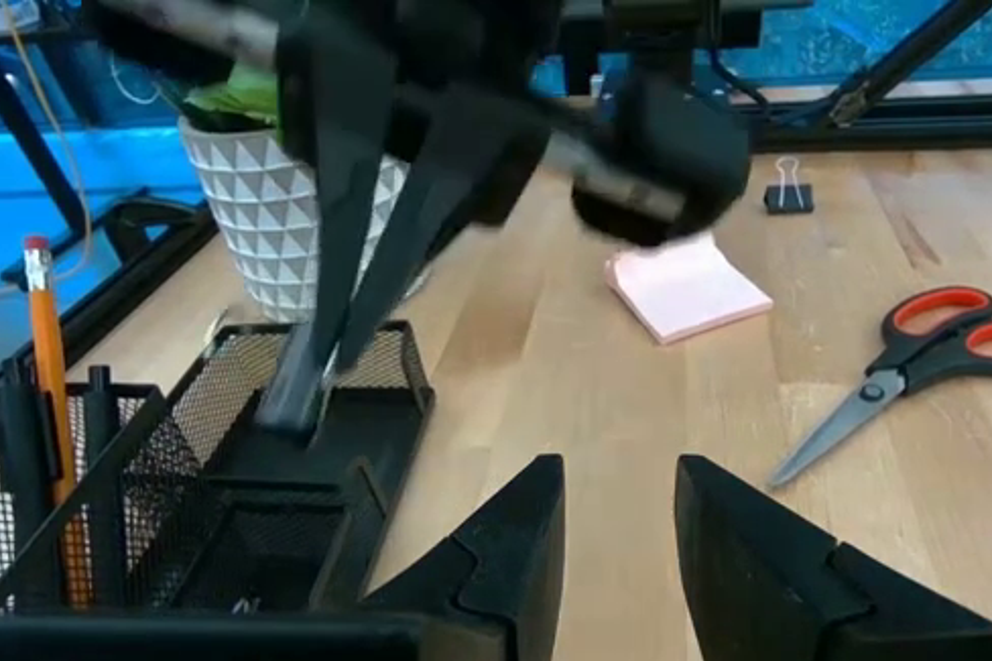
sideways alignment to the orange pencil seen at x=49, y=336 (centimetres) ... left: 18
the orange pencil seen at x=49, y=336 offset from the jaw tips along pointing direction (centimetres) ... 11
